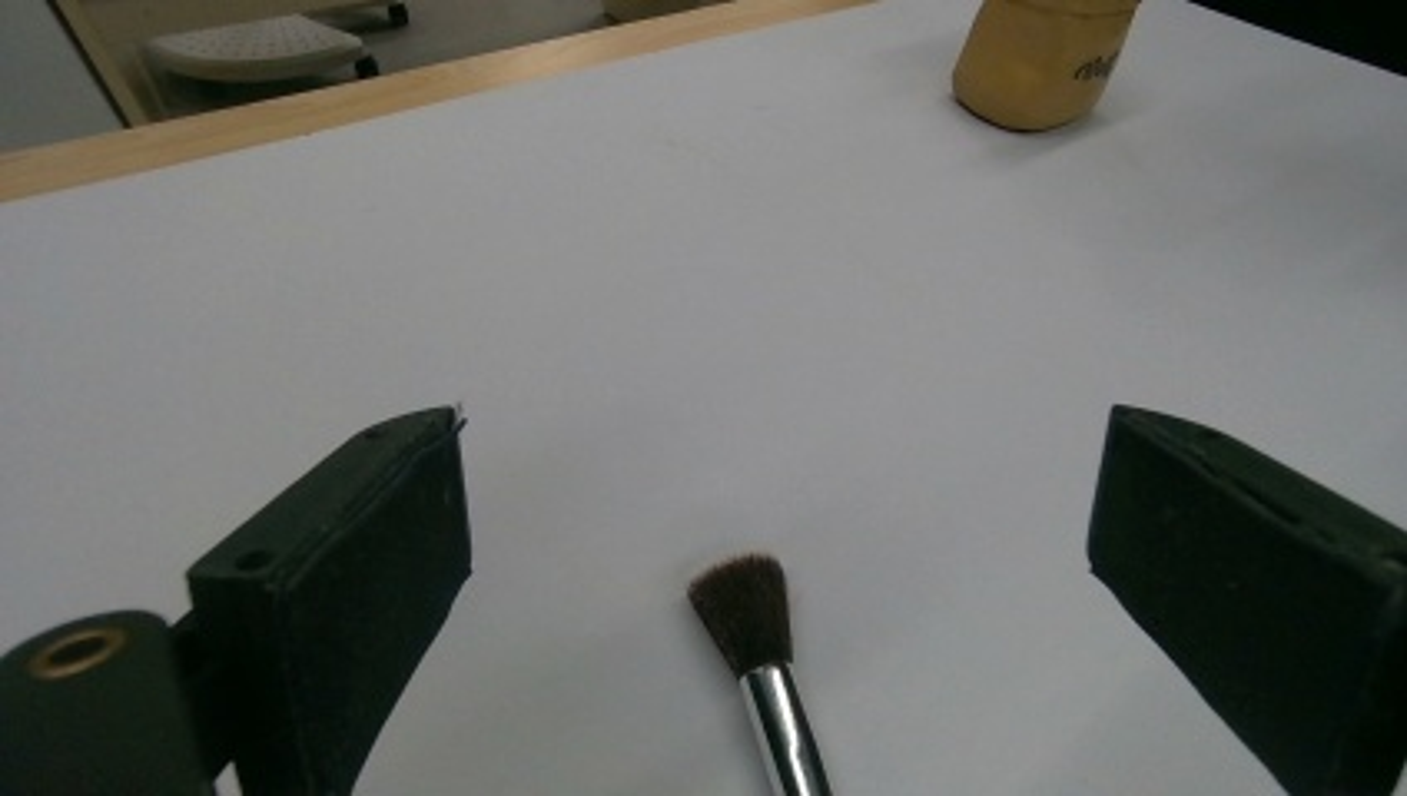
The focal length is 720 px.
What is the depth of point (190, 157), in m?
0.376
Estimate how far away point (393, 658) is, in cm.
7.7
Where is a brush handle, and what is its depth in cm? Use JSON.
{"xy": [768, 688], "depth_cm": 17.8}
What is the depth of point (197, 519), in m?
0.209
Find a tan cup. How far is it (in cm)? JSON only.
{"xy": [1036, 58], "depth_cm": 35.8}
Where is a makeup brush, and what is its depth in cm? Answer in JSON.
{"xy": [741, 588], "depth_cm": 19.2}
